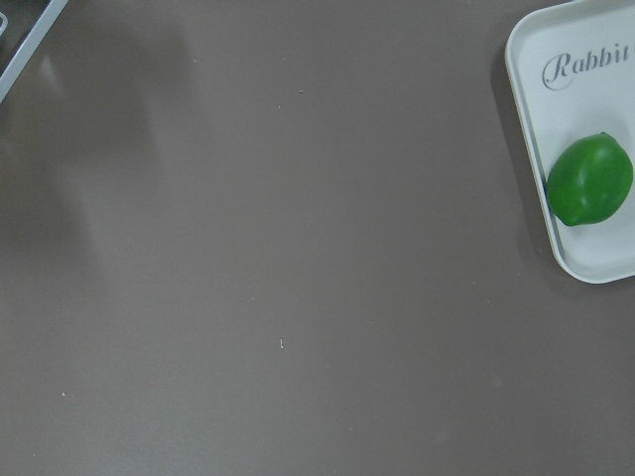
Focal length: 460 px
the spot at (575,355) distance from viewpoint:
37 centimeters
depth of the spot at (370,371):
38 centimeters
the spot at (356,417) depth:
38 centimeters
